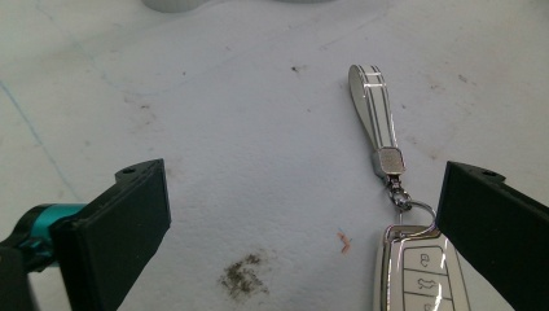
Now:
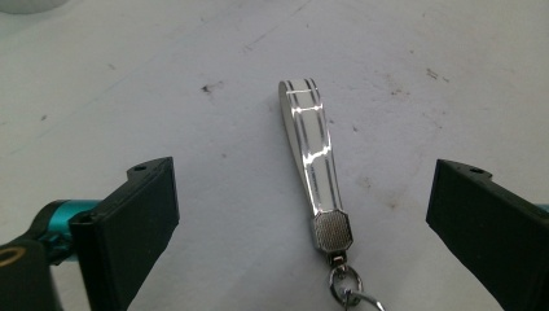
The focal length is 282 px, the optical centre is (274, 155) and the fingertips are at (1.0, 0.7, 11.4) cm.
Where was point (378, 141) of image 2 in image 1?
[421, 116]
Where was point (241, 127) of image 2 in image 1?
[320, 95]
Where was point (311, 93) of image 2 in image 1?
[377, 76]
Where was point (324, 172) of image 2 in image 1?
[385, 123]
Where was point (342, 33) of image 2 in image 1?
[393, 45]
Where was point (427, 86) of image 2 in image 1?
[459, 86]
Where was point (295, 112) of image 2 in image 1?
[366, 86]
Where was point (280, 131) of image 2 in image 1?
[348, 101]
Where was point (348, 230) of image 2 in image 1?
[402, 162]
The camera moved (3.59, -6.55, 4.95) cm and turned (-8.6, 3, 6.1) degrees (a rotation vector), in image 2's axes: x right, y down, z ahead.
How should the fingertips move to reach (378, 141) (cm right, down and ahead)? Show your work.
In image 1: (421, 116)
Lens distortion: small
Without the rotation = (421, 116) rotated by (8.6, -3, -6.1) degrees = (400, 58)
Disparity in y = 58 - 141 = -83 px
Pixels from centre = 58 - 155 = -97 px
Depth = (focal length * move down - pixels from centre * move ahead) / disparity = (282 * (-6.55) - (-97) * 4.95) / (-83) = (-1847.1 - (-480.15)) / (-83) = -1366.95 / (-83) = 16.5 cm
Right of the camera = (x - centre x) * depth / focal length = (378 - 274) * 16.5 / 282 = 6.1 cm
Down from the camera = (y - centre y) * depth / focal length = (141 - 155) * 16.5 / 282 = -0.8 cm
Offset = (right, down, depth) - fingertips = (6.1, -0.8, 16.5) - (1.0, 0.7, 11.4) = (5.1, -1.5, 5.1) cm
Between the fingers? no
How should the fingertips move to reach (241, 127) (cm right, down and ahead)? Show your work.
In image 1: (320, 95)
Lens distortion: small
Without the rotation = (320, 95) rotated by (8.6, -3, -6.1) degrees = (298, 46)
Disparity in y = 46 - 127 = -81 px
Pixels from centre = 46 - 155 = -109 px
Depth = (focal length * move down - pixels from centre * move ahead) / disparity = (282 * (-6.55) - (-109) * 4.95) / (-81) = (-1847.1 - (-539.55)) / (-81) = -1307.55 / (-81) = 16.1 cm
Right of the camera = (x - centre x) * depth / focal length = (241 - 274) * 16.1 / 282 = -1.9 cm
Down from the camera = (y - centre y) * depth / focal length = (127 - 155) * 16.1 / 282 = -1.6 cm
Offset = (right, down, depth) - fingertips = (-1.9, -1.6, 16.1) - (1.0, 0.7, 11.4) = (-2.9, -2.3, 4.7) cm
Between the fingers? no
